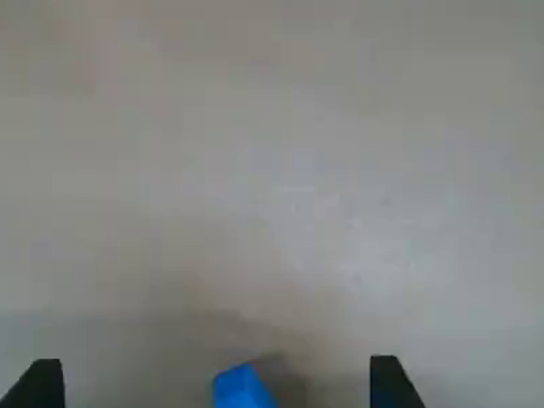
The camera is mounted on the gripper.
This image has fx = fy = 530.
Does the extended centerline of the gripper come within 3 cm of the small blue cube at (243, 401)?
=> No
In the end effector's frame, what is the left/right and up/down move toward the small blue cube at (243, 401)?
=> 0.5 cm right / 6.6 cm down
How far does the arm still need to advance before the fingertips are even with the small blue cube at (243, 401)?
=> About 9.2 cm
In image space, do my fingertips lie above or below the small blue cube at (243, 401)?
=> Above
